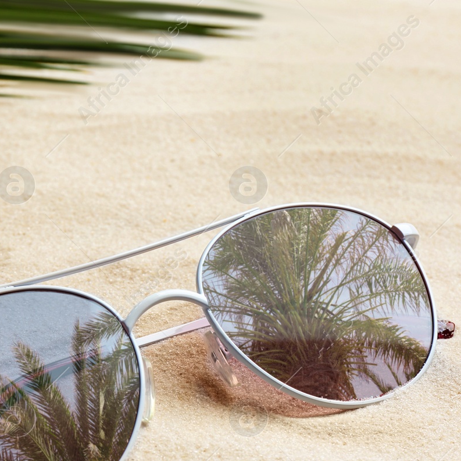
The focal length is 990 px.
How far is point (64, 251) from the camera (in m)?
0.27
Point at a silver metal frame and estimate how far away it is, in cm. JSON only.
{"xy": [130, 320], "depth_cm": 22.5}
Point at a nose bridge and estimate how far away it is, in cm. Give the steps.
Position in the image: (160, 299)
Edge pixels: (126, 315), (200, 294)
Apparent span = √((200 − 126)² + (315 − 294)²) = 77 px
Physical span ≈ 1.8 cm
Distance from the camera = focal length × physical span / apparent span = 990 × 1.8 / 77 = 23.1 cm
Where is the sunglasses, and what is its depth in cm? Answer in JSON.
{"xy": [93, 381], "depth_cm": 22.0}
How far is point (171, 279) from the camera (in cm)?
26.5
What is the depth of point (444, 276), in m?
0.27
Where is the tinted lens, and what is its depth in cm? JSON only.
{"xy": [14, 401], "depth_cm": 21.5}
